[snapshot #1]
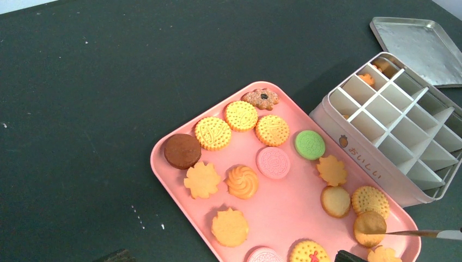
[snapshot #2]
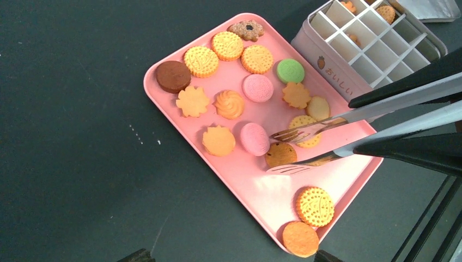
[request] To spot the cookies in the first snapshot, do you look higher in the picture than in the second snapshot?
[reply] no
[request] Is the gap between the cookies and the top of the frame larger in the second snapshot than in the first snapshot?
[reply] no
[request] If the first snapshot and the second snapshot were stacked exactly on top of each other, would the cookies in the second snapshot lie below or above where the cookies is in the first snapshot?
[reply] above
